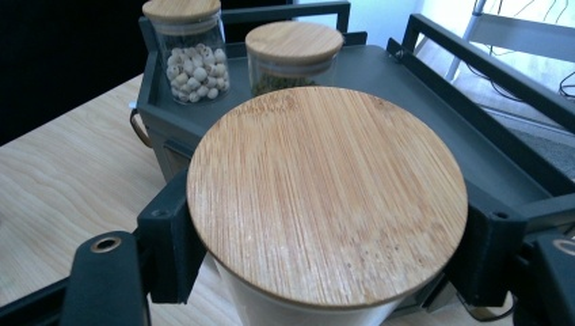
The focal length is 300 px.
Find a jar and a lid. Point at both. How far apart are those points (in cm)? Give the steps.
Jar: pixel (186, 22), depth ≈ 24.1 cm
Lid: pixel (284, 42), depth ≈ 19.6 cm
Difference across the image ≈ 8.8 cm
Depth difference = 24.1 − 19.6 = 4.5 cm
Straight-line distance = √(difference across the image² + depth difference²) = √(8.8² + 4.5²) = 9.9 cm
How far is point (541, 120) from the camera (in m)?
1.48
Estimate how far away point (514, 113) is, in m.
1.52
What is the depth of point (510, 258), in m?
0.07
